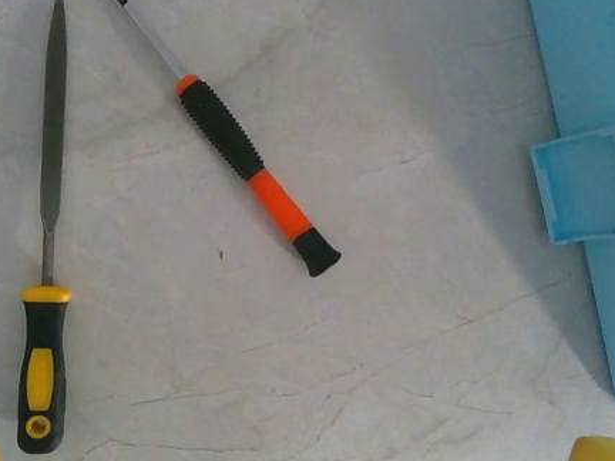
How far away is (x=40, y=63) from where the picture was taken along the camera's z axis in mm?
210

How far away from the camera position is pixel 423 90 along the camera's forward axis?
259 mm

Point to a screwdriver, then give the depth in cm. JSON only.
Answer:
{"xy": [225, 127], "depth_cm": 22.1}

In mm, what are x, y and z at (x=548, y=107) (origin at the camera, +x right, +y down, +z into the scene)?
(117, -60, 279)

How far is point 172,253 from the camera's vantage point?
223 mm

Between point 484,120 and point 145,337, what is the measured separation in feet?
0.597

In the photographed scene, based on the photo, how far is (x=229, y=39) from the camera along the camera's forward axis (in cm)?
23.3

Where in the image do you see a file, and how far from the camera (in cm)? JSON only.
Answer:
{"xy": [50, 178], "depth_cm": 20.9}

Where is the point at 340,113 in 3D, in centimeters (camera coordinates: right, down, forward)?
(1.4, -5.1, 24.6)

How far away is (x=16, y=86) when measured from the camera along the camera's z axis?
20.7 cm

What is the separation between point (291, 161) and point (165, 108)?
0.056 meters

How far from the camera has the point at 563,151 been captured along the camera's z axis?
25.8cm

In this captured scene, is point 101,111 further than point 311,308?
No

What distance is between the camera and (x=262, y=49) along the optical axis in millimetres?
237

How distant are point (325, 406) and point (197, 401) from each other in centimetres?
5.6

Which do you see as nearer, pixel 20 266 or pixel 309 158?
pixel 20 266

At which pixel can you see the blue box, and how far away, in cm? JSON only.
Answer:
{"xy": [608, 57], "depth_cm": 23.5}

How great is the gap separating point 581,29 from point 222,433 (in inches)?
8.97

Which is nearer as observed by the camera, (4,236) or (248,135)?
(4,236)

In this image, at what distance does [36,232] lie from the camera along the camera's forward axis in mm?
207
